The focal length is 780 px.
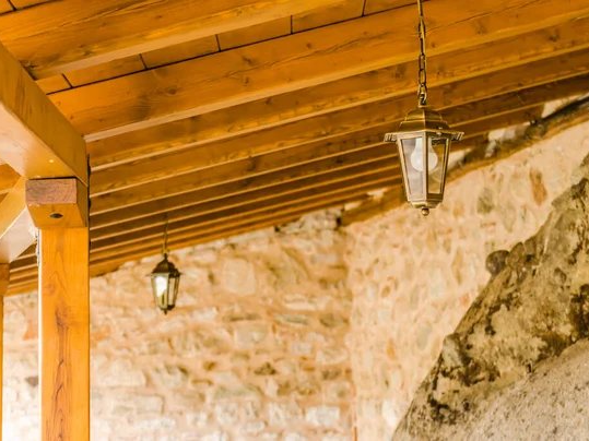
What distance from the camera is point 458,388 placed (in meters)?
3.92

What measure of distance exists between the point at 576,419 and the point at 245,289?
3.51 meters

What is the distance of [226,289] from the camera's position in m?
6.14

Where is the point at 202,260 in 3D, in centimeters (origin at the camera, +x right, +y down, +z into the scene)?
(-73, 32, 617)

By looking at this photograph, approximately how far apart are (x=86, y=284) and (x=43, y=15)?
0.97 m

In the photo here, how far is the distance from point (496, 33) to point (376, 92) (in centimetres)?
58

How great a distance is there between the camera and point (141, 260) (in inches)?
241

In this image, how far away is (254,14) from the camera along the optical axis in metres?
2.14

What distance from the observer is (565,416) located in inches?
119

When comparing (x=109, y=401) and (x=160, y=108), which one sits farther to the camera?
(x=109, y=401)

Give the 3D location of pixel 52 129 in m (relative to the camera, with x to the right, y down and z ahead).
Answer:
(-0.73, -0.28, 2.37)

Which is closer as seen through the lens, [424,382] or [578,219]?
[578,219]

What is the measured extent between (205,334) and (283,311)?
2.07 feet

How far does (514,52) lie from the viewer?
9.97 ft

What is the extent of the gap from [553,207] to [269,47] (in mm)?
1757

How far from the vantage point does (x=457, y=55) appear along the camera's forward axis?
307 cm

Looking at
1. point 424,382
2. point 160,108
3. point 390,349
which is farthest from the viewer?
point 390,349

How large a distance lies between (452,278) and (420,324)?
51cm

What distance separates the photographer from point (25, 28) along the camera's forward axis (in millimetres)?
2104

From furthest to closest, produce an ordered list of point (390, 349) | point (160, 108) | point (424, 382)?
1. point (390, 349)
2. point (424, 382)
3. point (160, 108)

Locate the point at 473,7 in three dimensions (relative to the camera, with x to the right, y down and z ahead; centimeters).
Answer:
(62, -73, 267)

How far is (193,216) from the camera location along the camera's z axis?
4.96 meters

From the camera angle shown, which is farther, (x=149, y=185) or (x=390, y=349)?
(x=390, y=349)
